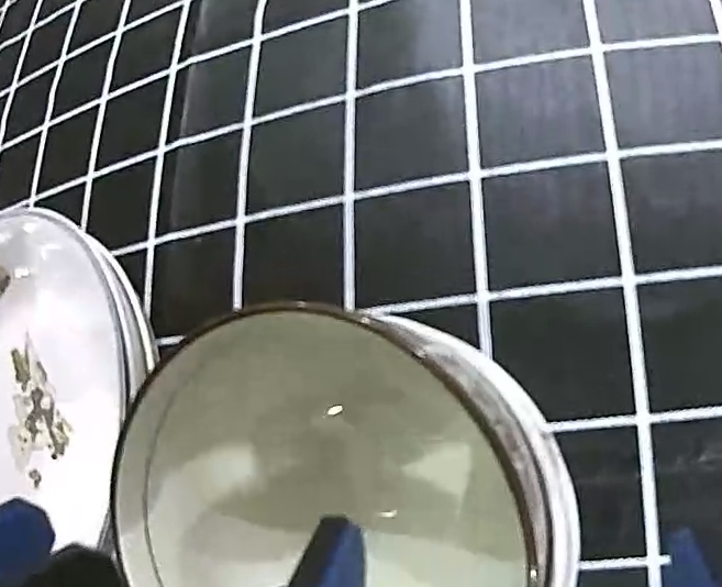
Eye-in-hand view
**Question:** Is the point at (110, 8) nearer than 0.56 meters to the camera or not? Answer yes or no.
**Answer:** Yes

**Question:** So is the point at (181, 266) further from the camera than 0.2 meters, would you say? Answer yes or no.
**Answer:** Yes

**Question:** Can you estimate how far the point at (53, 411) is from the point at (7, 407)? In m, please.
**Answer:** 0.037 meters

